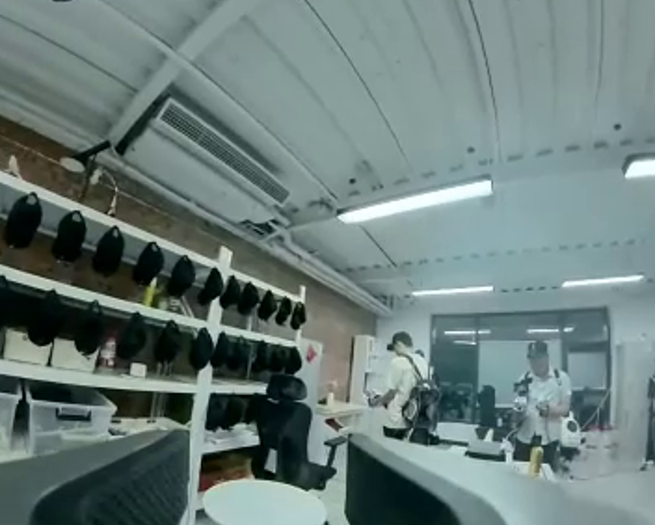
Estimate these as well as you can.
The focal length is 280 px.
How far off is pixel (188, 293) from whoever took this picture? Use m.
2.12 metres.
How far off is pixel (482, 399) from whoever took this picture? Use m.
4.14 metres.
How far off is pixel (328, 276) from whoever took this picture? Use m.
3.80 metres.
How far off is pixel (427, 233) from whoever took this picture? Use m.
3.34 metres.
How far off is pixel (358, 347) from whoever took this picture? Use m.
4.79 metres.
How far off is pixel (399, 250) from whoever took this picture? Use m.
3.84 metres.
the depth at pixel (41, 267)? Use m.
1.25 metres.
